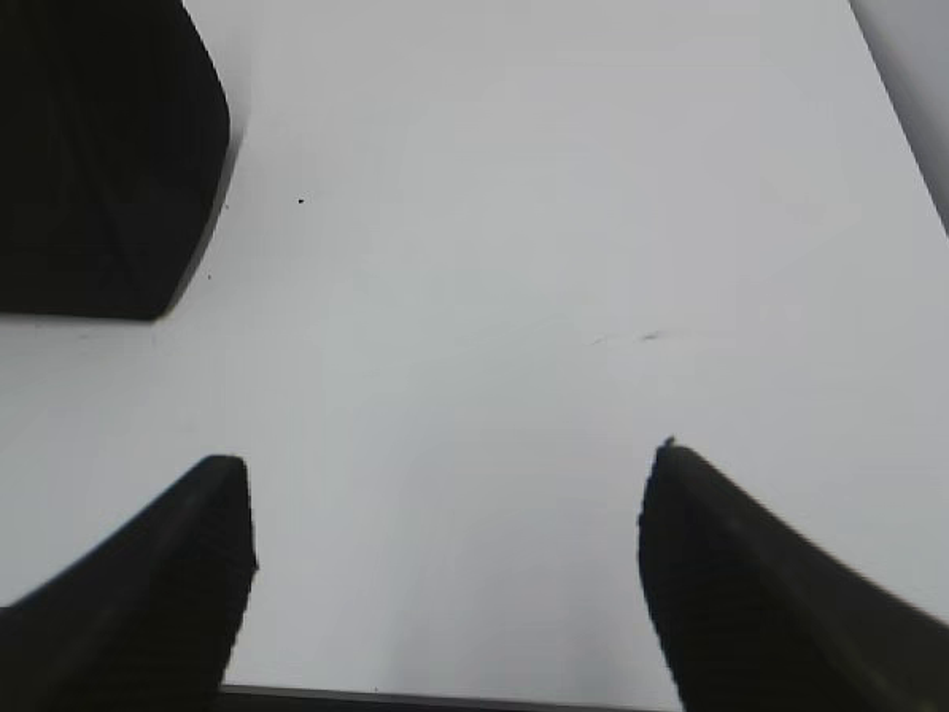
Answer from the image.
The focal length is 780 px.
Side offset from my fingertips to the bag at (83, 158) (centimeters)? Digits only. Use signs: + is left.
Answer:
15.3
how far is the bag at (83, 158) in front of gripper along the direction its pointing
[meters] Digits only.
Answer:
0.247
